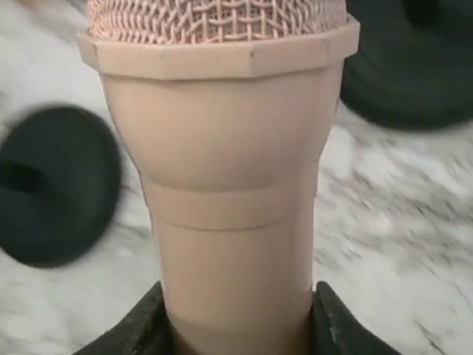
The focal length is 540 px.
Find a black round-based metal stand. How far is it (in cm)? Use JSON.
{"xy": [44, 226], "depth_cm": 33.7}
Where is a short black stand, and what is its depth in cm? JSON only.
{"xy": [448, 6], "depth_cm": 26.8}
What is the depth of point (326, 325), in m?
0.109
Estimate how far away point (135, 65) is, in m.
0.077
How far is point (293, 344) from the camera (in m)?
0.114
